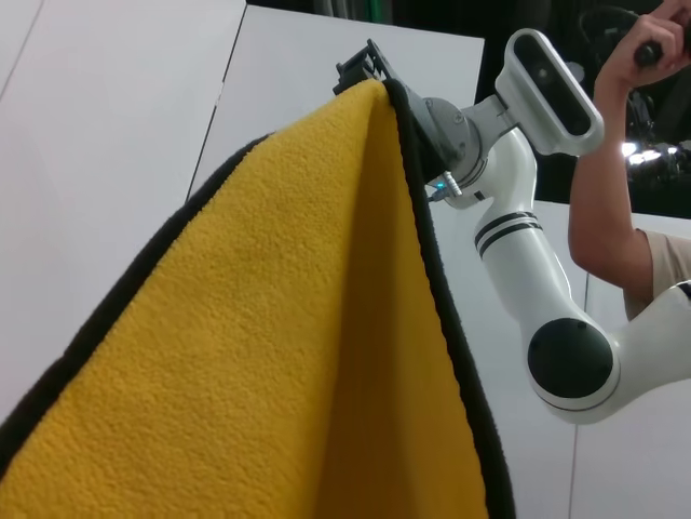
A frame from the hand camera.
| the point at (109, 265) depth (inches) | 30.7 |
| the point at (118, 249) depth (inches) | 31.2 |
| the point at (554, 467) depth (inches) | 54.6 |
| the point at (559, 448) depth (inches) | 55.2 |
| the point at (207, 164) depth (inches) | 38.5 |
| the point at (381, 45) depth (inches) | 41.2 |
